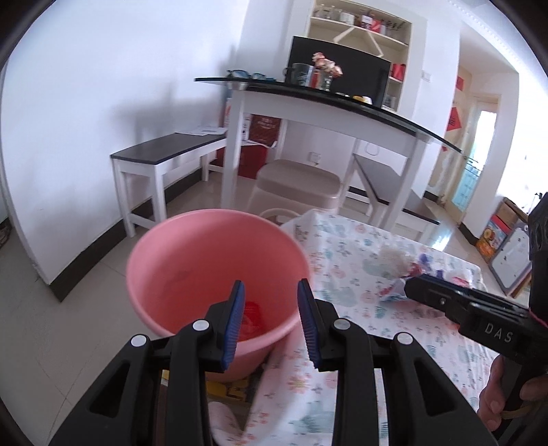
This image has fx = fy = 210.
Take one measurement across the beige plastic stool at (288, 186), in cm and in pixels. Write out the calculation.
Physical size ≈ 28.9 cm
Endpoints: (253, 187), (341, 186)
Apparent size = √((341 - 253)² + (187 - 186)²) = 88 px
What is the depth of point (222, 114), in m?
1.577
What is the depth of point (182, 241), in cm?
30.9
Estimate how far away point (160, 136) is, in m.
1.004
